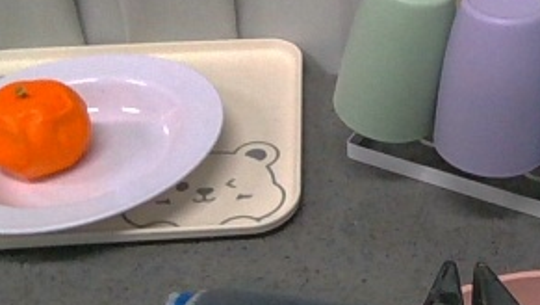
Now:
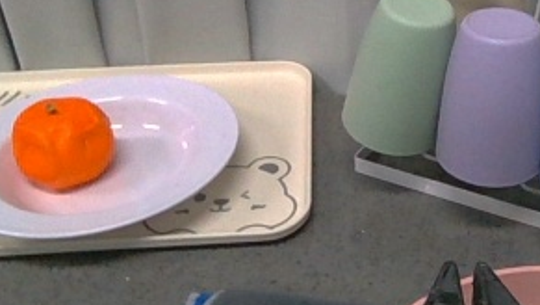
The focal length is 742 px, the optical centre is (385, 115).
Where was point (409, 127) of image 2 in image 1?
[405, 112]
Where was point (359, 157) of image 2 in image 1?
[351, 142]
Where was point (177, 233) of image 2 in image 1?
[157, 226]
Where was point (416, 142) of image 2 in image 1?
[413, 127]
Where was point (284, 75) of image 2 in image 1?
[273, 54]
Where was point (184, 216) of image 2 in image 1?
[165, 207]
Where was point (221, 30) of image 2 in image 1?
[206, 6]
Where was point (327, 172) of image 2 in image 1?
[318, 158]
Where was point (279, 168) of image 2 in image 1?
[267, 154]
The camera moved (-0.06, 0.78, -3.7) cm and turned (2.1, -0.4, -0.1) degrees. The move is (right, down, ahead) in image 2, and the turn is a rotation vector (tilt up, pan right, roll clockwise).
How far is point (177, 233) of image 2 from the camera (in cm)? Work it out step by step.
Match in image 1: (157, 226)
Lens distortion: small
Without the rotation = (157, 226) rotated by (-2.1, 0.4, 0.1) degrees = (161, 253)
Parallax in y = 253 - 233 = 20 px
Pixels from centre = 253 - 115 = 138 px
Depth = (focal length * move down - pixels from centre * move ahead) / parallax = (742 * 0.78 - 138 * (-3.7)) / 20 = (578.76 - (-510.6)) / 20 = 1089.36 / 20 = 54.5 cm
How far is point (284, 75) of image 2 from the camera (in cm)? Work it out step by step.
Match in image 1: (273, 54)
Lens distortion: small
Without the rotation = (273, 54) rotated by (-2.1, 0.4, 0.1) degrees = (279, 81)
Parallax in y = 81 - 75 = 6 px, too small to triangulate
Depth ~ 75.6 cm
